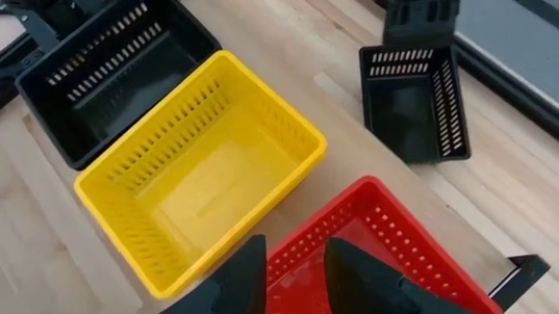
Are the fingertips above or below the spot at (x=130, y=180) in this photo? below
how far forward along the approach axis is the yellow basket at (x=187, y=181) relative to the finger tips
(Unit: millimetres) 185 mm
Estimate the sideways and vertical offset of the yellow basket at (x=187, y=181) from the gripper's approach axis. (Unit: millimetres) 80 mm to the left, 42 mm down
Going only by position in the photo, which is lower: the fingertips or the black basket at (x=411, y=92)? the fingertips
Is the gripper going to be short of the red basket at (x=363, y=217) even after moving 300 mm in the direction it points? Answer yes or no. no
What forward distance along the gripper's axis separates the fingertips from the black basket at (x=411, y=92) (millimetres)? 379 mm
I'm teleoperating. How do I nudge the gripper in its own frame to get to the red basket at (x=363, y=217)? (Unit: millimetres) 62 mm to the right, 53 mm down, 135 mm forward
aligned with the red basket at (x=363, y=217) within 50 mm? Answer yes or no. no
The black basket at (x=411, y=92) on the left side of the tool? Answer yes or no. no
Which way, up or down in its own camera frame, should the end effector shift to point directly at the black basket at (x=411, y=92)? up
